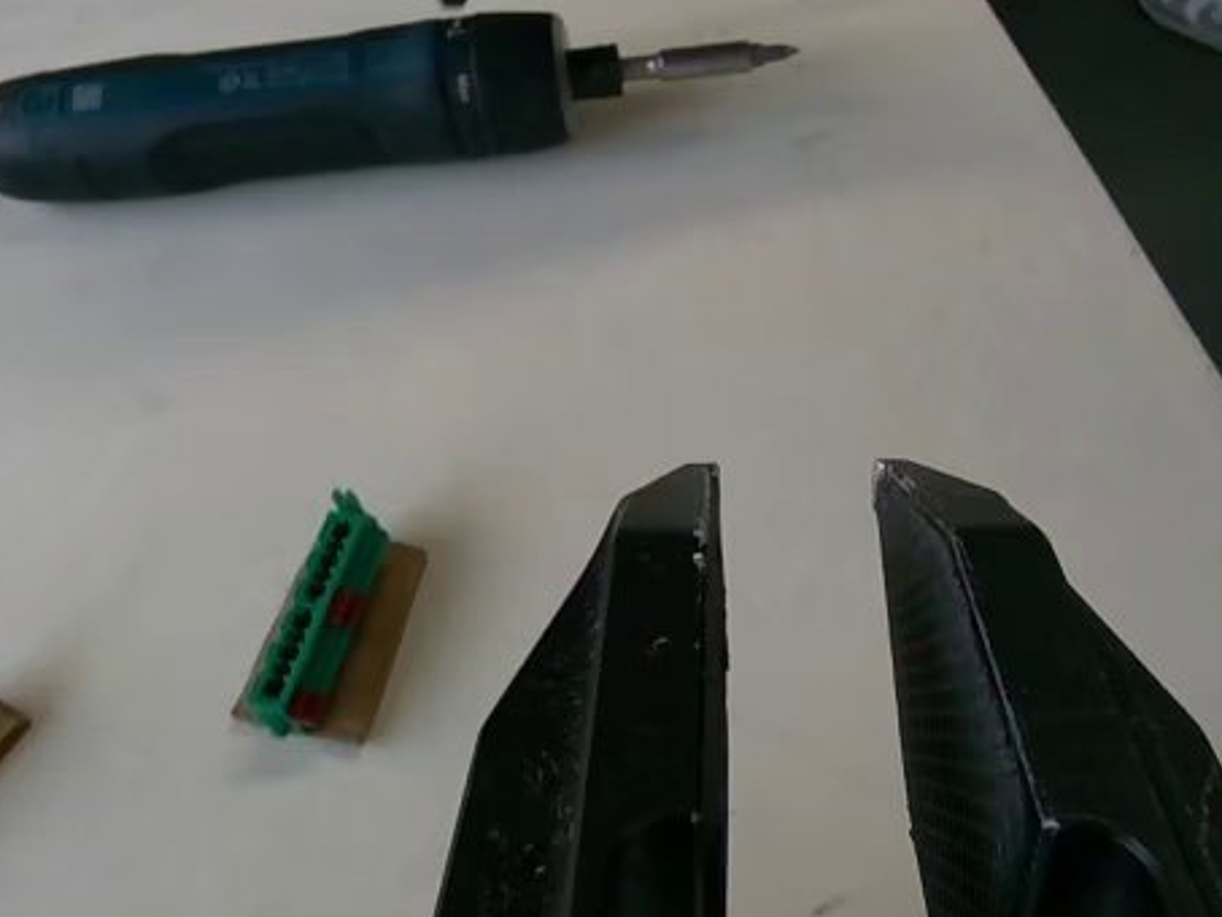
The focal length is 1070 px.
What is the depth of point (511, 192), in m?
0.31
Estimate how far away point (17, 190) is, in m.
0.30
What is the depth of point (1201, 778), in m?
0.06
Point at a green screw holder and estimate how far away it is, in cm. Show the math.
Location: (295, 683)
Edge pixels: (275, 731), (363, 511)
Apparent size = √((363 - 275)² + (731 - 511)²) = 237 px
Real size ≈ 4.6 cm
Depth = focal length · real size / apparent size = 1070 · 4.6 / 237 = 20.8 cm
